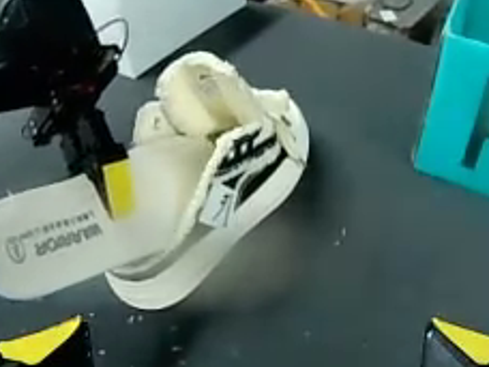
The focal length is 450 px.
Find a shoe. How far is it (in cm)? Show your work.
Location: (252, 127)
Edge pixels: (137, 308), (248, 85)
Size in the image = sqrt((248 - 137)^2 + (308 - 85)^2) = 249 px
Real size ≈ 19.1 cm
Depth = focal length * real size / size in the image = 450 * 19.1 / 249 = 34.5 cm
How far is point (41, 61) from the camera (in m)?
0.281
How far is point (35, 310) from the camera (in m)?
0.335
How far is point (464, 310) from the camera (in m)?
0.327
